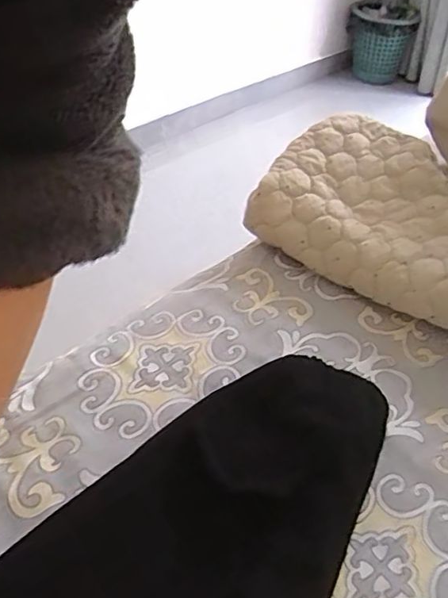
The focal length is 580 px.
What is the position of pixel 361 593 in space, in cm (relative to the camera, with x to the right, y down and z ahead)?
(11.1, 23.5, 45.9)

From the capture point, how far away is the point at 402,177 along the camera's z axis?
2.517 feet

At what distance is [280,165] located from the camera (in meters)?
0.749

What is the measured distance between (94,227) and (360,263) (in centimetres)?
47.7

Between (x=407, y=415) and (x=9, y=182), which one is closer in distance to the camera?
(x=9, y=182)

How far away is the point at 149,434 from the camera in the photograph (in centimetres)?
55.8

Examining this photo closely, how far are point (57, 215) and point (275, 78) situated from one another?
2.299m

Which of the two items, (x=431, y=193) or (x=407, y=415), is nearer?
(x=407, y=415)

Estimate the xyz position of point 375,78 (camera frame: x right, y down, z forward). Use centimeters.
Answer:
(62.6, -90.7, 233.7)

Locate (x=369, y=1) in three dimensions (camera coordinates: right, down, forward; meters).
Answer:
(0.570, -1.167, 2.219)

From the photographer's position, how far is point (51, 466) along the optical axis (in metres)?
0.527

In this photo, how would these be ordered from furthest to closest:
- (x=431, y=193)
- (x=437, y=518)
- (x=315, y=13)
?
(x=315, y=13)
(x=431, y=193)
(x=437, y=518)

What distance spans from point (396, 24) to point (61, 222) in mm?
2172

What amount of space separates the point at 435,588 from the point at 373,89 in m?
2.215

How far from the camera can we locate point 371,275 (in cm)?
67.1

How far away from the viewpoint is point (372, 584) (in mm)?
464

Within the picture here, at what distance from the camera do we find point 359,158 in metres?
0.767

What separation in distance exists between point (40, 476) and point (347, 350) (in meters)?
0.333

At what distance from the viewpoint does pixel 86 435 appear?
1.819ft

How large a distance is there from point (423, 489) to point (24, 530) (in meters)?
0.344

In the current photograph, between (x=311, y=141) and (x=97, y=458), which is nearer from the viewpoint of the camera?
(x=97, y=458)

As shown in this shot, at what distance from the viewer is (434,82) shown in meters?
2.174

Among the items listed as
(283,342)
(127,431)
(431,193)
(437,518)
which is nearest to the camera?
(437,518)
